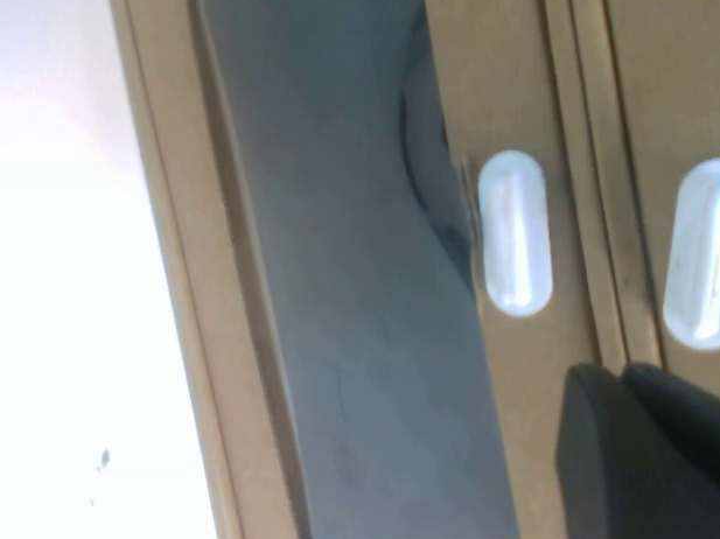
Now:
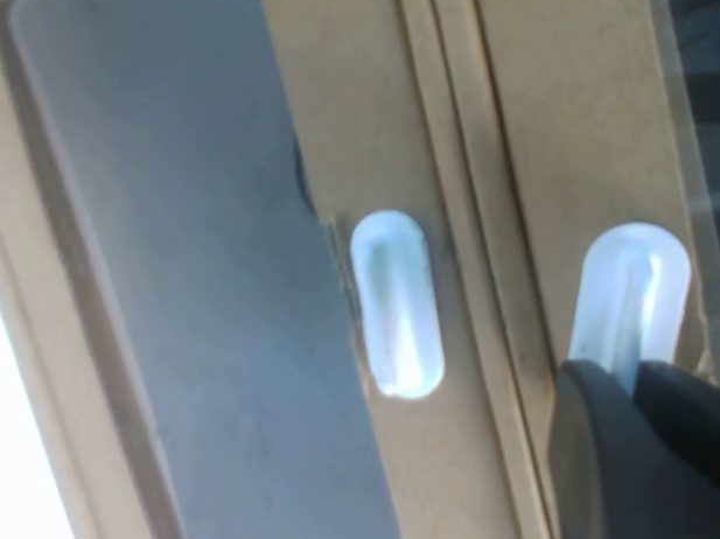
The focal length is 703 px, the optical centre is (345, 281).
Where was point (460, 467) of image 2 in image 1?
[562, 364]
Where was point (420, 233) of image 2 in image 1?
[540, 171]
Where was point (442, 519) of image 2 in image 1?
[544, 410]
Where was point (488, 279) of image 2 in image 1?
[595, 204]
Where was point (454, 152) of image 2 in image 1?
[572, 100]
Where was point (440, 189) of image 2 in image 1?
[559, 131]
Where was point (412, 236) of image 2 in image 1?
[533, 172]
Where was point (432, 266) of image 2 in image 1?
[547, 195]
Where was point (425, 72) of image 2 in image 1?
[552, 37]
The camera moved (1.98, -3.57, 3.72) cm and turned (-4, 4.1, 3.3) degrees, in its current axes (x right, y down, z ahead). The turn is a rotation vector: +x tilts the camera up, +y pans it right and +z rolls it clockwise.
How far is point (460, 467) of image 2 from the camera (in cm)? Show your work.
Same point in image 1: (562, 364)
Lens distortion: small
Without the rotation = (562, 364) rotated by (4, -4.1, -3.3) degrees = (510, 303)
Shift in y = 303 − 467 = -164 px
Pixels from centre = 303 − 281 = 22 px
Depth = (focal length × move down − pixels from centre × move ahead) / shift = (703 × (-3.57) − 22 × 3.72) / (-164) = (-2509.71 − 81.84) / (-164) = -2591.55 / (-164) = 15.8 cm
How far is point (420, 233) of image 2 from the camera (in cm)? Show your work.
Same point in image 1: (540, 171)
Lens distortion: small
Without the rotation = (540, 171) rotated by (4, -4.1, -3.3) degrees = (481, 113)
Shift in y = 113 − 233 = -120 px
Pixels from centre = 113 − 281 = -168 px
Depth = (focal length × move down − pixels from centre × move ahead) / shift = (703 × (-3.57) − (-168) × 3.72) / (-120) = (-2509.71 − (-624.96)) / (-120) = -1884.75 / (-120) = 15.7 cm
